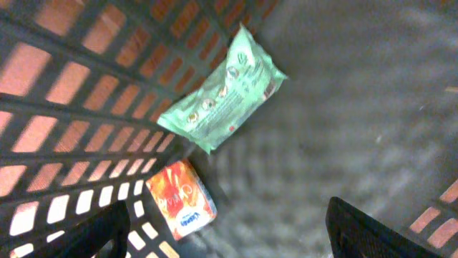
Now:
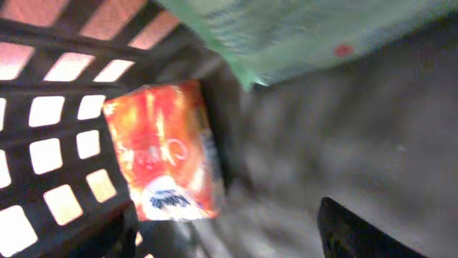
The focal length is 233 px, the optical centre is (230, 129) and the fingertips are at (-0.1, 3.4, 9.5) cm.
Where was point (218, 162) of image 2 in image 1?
[207, 191]
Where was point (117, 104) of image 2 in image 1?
[153, 179]
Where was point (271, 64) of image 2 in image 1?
[212, 139]
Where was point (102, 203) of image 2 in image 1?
[153, 239]
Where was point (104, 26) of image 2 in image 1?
[150, 145]
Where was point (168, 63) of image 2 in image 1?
[171, 155]
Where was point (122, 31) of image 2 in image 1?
[155, 146]
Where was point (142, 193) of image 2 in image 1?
[175, 220]
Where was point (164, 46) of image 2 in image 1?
[168, 148]
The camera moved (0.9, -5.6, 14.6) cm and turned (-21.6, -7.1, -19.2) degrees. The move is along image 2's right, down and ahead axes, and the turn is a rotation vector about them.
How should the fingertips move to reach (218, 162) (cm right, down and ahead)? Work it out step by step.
Same point in image 1: (207, 191)
Lens distortion: small
Corrected for the turn = (207, 191) rotated by (21.6, 7.1, 19.2) degrees = (232, 97)
Shift in y = 97 - 162 = -65 px
Pixels from centre = 97 - 129 = -32 px
Depth = (focal length * move down - pixels from centre * move ahead) / shift = (233 * (-5.6) - (-32) * 14.6) / (-65) = (-1304.8 - (-467.2)) / (-65) = -837.6 / (-65) = 12.9 cm
Right of the camera = (x - centre x) * depth / focal length = (218 - 230) * 12.9 / 233 = -0.7 cm
Down from the camera = (y - centre y) * depth / focal length = (162 - 129) * 12.9 / 233 = 1.8 cm
From the fingertips = (right, down, depth) - fingertips = (-0.7, 1.8, 12.9) - (-0.1, 3.4, 9.5) = (-0.6, -1.6, 3.4) cm
Between the fingers? no
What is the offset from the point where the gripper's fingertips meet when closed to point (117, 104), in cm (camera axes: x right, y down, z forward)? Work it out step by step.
Same point in image 1: (153, 179)
Lens distortion: small
Corrected for the turn = (153, 179) rotated by (21.6, 7.1, 19.2) degrees = (186, 69)
Shift in x = 186 - 117 = 69 px
Pixels from centre = 186 - 230 = -44 px
Depth = (focal length * move right - pixels from centre * move ahead) / shift = (233 * 0.9 - (-44) * 14.6) / 69 = (209.7 - (-642.4)) / 69 = 852.1 / 69 = 12.3 cm
Right of the camera = (x - centre x) * depth / focal length = (117 - 230) * 12.3 / 233 = -6.0 cm
Down from the camera = (y - centre y) * depth / focal length = (104 - 129) * 12.3 / 233 = -1.3 cm
From the fingertips = (right, down, depth) - fingertips = (-6.0, -1.3, 12.3) - (-0.1, 3.4, 9.5) = (-5.9, -4.7, 2.8) cm
Between the fingers? no
